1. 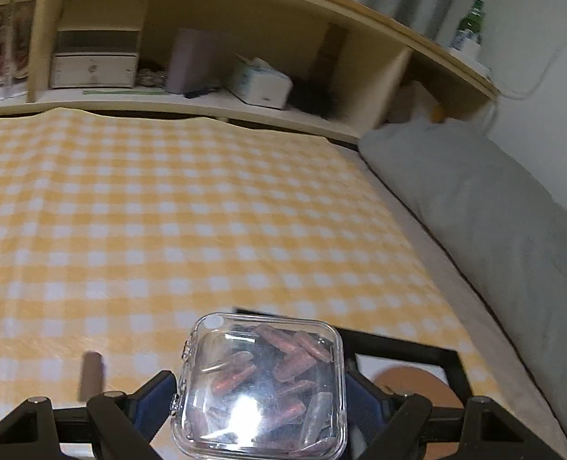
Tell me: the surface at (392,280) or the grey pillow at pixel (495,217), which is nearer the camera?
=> the surface at (392,280)
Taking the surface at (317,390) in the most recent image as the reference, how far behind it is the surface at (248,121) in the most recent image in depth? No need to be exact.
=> about 55 cm
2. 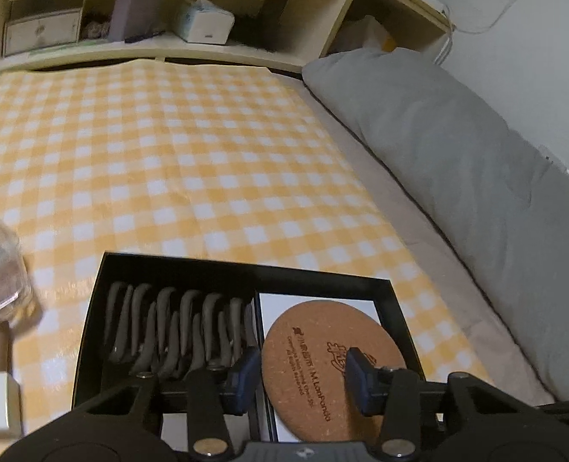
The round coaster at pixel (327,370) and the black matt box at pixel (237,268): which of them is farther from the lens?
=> the black matt box
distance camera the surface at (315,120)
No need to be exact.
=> about 52 cm
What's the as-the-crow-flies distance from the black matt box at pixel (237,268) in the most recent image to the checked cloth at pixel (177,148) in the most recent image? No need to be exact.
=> about 22 cm
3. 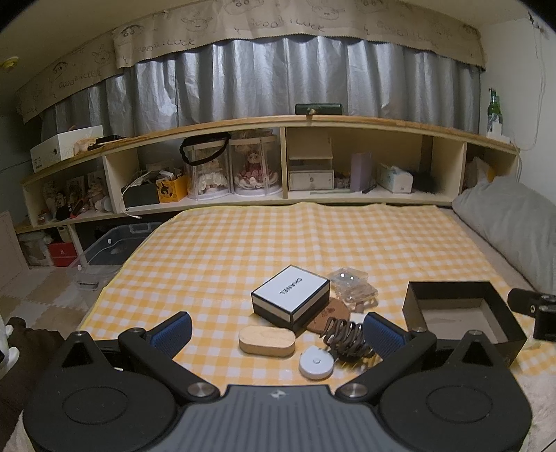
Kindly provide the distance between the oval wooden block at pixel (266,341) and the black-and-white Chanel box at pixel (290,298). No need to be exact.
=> about 9 cm
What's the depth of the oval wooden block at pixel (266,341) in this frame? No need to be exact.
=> about 39 cm
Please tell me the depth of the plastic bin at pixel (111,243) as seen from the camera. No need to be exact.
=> about 90 cm
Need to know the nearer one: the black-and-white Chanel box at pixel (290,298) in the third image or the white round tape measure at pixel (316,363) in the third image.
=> the white round tape measure
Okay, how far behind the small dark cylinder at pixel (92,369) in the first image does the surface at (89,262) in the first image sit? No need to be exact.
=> about 9 cm
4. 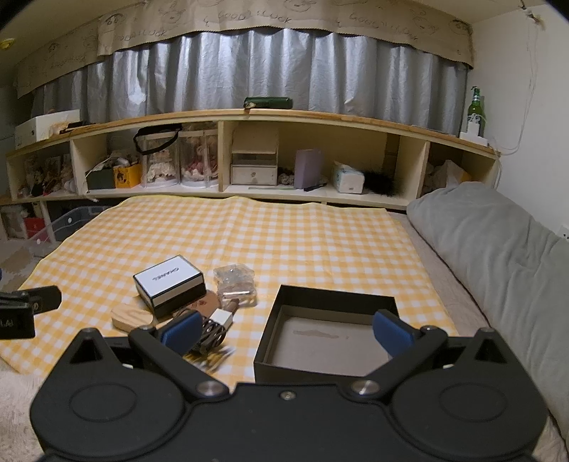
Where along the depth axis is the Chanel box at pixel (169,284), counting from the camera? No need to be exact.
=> about 44 cm
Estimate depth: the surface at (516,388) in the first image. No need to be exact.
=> about 35 cm
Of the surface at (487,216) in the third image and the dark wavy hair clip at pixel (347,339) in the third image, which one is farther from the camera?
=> the surface at (487,216) in the third image
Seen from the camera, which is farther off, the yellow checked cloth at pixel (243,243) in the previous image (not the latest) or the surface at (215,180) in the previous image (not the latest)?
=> the surface at (215,180) in the previous image (not the latest)
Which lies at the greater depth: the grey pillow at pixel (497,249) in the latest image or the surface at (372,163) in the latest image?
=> the surface at (372,163) in the latest image
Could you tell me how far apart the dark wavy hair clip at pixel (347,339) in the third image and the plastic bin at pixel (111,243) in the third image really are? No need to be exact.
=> about 97 cm
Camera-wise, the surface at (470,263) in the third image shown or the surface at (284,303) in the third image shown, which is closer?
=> the surface at (284,303) in the third image shown
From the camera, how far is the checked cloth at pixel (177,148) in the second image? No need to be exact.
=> about 35 cm
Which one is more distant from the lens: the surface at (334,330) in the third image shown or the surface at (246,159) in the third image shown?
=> the surface at (246,159) in the third image shown
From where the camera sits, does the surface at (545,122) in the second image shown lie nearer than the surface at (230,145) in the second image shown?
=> no
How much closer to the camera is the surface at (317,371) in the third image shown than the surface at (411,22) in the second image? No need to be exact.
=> 42 cm
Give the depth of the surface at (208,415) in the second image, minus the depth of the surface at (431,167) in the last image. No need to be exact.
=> -91 cm
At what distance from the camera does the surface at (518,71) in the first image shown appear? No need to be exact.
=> about 73 cm
